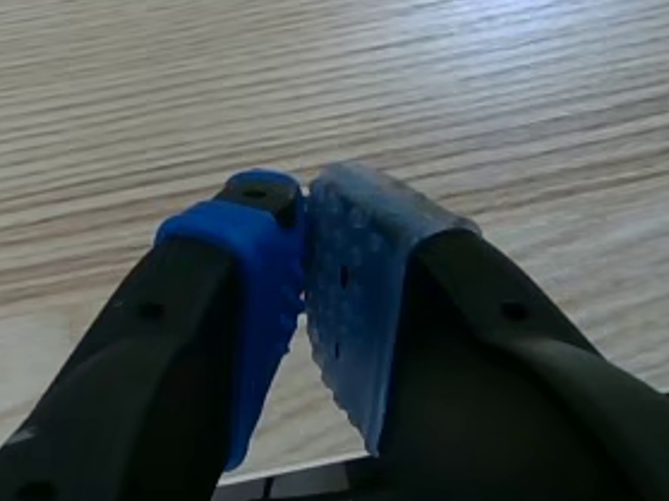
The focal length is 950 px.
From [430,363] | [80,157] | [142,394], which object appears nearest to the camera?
[142,394]

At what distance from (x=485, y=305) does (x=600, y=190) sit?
89mm

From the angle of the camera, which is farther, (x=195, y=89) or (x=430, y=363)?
(x=195, y=89)

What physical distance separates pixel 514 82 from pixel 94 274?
8.4 cm

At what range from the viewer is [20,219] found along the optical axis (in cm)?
16.5

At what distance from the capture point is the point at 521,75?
17.8 cm

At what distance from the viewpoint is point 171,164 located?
169mm

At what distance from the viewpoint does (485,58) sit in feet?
0.584

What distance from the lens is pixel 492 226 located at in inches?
6.79

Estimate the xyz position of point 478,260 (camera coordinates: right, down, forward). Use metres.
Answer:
(0.015, 0.001, 0.102)

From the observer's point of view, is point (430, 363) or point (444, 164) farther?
point (444, 164)

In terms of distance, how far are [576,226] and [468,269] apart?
3.14 inches

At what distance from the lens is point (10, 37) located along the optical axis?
6.71 inches

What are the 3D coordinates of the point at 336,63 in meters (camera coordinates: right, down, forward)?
(0.000, -0.035, 0.175)

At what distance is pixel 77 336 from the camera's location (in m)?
0.162

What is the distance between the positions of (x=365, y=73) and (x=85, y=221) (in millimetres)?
58

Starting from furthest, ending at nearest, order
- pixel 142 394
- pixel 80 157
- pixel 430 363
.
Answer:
1. pixel 80 157
2. pixel 430 363
3. pixel 142 394

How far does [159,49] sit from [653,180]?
9.3cm

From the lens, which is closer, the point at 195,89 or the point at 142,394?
the point at 142,394

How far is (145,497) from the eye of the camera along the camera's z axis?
2.94 inches

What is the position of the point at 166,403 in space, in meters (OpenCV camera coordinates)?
(-0.014, 0.013, 0.081)

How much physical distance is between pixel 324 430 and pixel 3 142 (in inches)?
3.03

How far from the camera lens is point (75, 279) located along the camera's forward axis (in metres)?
0.164
